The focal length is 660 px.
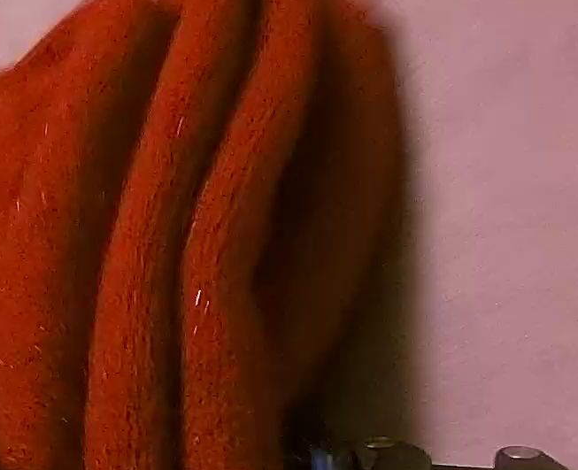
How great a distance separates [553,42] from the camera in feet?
0.471

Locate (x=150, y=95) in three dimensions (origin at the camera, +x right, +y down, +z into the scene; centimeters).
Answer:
(-3.0, -3.1, 13.9)

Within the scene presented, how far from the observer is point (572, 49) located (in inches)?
5.47

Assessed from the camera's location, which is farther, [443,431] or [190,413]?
[443,431]

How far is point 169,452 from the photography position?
104mm

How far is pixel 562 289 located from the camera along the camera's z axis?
12.5 cm

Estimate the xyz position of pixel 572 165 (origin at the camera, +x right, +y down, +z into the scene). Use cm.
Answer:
(6.1, -1.5, 13.2)

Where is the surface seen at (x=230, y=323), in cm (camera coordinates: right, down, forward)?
(-1.0, 1.5, 11.1)

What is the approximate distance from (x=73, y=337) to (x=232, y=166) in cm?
4.4

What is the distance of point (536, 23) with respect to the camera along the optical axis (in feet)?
0.487

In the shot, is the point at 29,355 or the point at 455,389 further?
the point at 455,389

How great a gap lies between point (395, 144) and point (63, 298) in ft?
0.311

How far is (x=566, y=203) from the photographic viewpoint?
0.131 m

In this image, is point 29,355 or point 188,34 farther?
point 188,34

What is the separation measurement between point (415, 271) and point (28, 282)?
88 mm

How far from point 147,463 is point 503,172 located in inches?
3.88

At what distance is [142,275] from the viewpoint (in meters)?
0.113

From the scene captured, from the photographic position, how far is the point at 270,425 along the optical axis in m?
0.107

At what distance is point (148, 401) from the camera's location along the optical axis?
10.5 cm

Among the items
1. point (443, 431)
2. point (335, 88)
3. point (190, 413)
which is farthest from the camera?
point (335, 88)

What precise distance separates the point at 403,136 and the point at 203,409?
9.8cm

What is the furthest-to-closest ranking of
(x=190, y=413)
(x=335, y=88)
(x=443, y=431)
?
(x=335, y=88)
(x=443, y=431)
(x=190, y=413)

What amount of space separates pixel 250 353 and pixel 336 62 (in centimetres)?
9.3
